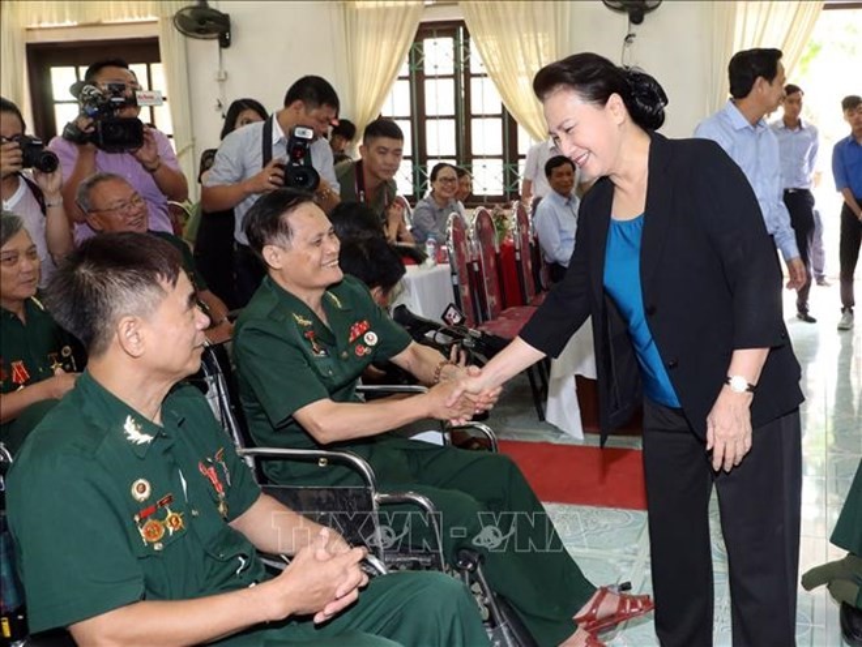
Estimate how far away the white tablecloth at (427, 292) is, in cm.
419.1
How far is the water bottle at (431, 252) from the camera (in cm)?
475.4
